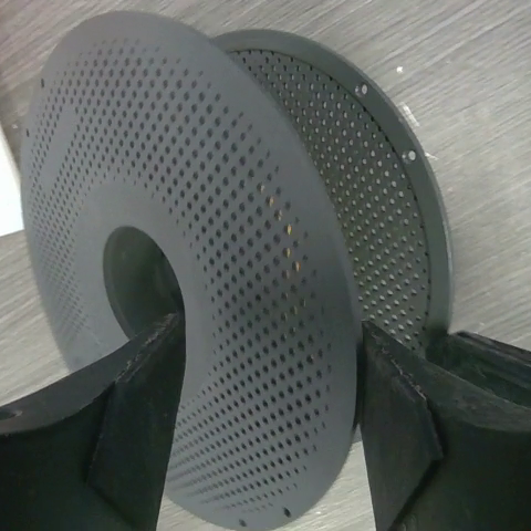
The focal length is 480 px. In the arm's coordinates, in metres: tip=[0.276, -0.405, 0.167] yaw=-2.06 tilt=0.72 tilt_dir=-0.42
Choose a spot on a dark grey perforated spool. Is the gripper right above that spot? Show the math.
Dark grey perforated spool: pixel (165, 154)
Going straight down, the gripper lands at: (266, 325)
Offset right in the image ≈ -0.030 m
Offset up in the image ≈ 0.053 m
Image right, in the arm's axes = (cos(yaw), sin(yaw)) = (cos(-2.06), sin(-2.06)) = (-0.470, -0.883)
Image up, in the arm's axes = (-sin(yaw), cos(yaw)) = (0.883, -0.470)
Move = offset right × image right + offset up × image up = -0.030 × (-0.470, -0.883) + 0.053 × (0.883, -0.470) = (0.061, 0.002) m
Goal = tip + move = (0.276, -0.405) + (0.061, 0.002) = (0.337, -0.403) m
Distance to move = √(0.061² + 0.002²) = 0.061 m
Lined up (within 0.02 m)? 0.061 ≥ 0.02, so no
